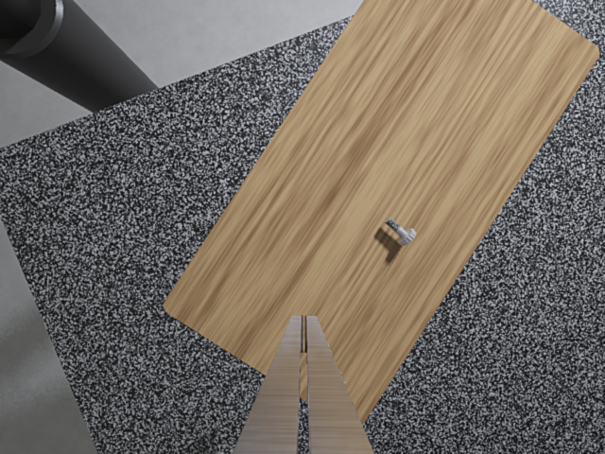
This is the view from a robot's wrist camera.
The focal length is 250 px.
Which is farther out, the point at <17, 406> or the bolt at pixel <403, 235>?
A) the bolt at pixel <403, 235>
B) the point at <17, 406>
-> B)
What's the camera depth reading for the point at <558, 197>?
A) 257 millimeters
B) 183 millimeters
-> A)
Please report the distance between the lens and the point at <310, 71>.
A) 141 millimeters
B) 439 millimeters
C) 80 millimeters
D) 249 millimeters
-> D)
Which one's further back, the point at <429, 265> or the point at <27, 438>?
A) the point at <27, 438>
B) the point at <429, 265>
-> A)
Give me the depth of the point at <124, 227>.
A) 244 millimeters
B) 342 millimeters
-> A)
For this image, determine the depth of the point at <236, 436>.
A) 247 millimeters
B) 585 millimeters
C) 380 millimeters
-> A)
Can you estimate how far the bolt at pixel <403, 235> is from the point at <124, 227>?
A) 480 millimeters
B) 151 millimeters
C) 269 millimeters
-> C)
